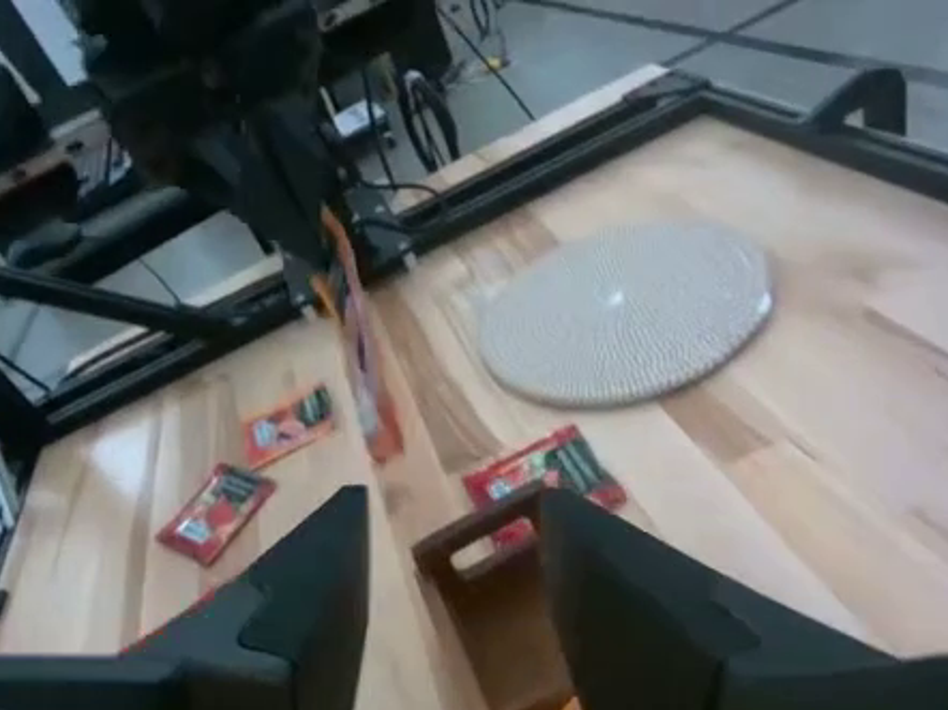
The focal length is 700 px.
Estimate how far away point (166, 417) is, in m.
0.633
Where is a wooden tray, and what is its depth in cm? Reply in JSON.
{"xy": [487, 603], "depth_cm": 33.7}
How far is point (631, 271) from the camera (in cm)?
50.1
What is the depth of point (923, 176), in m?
0.443
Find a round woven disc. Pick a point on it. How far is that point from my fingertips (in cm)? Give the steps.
Where the fingertips would meet: at (457, 509), depth ~ 10.9 cm
Round woven disc: at (631, 312), depth ~ 46.7 cm
Ahead = object depth - fingertip depth = 46.7 - 10.9 = 35.8 cm
Right of the fingertips ~ 15.2 cm
Down from the fingertips ~ -7.1 cm
Total distance = sqrt(ahead**2 + right**2 + down**2) = sqrt(35.8**2 + 15.2**2 + (-7.1)**2) = 39.5 cm
